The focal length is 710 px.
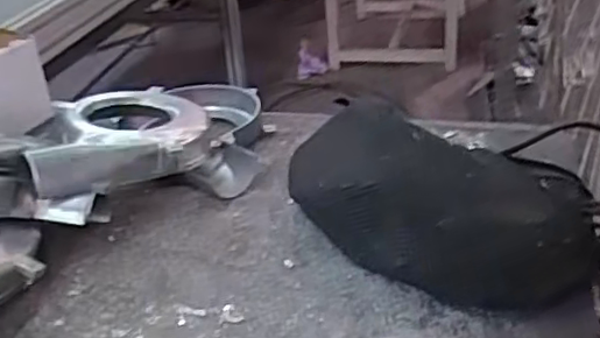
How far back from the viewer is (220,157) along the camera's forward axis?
0.693 metres

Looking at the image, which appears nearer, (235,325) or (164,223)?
(235,325)

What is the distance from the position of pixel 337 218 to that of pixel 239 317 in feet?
0.356

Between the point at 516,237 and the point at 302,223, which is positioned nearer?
the point at 516,237

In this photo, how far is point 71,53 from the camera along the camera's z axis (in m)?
1.358

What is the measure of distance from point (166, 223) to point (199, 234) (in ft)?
0.131

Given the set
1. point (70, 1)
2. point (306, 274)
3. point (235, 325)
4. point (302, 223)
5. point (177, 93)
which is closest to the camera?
point (235, 325)

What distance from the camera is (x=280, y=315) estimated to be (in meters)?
0.505

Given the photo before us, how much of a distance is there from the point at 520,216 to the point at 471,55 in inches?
78.13

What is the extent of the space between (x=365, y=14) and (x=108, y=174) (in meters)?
2.362

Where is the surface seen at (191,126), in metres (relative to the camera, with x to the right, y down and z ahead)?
(-0.101, -0.039, 0.660)

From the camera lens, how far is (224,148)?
0.684 meters

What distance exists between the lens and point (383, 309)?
503mm

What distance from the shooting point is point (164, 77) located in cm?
287.6

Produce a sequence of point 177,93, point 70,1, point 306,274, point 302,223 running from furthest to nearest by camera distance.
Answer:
point 70,1
point 177,93
point 302,223
point 306,274

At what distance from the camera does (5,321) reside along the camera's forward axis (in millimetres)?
514

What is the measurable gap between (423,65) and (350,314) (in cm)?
222.1

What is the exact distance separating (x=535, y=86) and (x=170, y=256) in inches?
53.31

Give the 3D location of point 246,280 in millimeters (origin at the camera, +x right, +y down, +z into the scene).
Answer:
(-41, 85, 544)

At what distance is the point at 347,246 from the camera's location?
1.776 ft

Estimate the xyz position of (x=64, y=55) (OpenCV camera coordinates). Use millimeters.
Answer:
(-443, -214, 1330)

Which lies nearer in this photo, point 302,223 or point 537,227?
point 537,227

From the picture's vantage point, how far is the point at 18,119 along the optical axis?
0.773 m
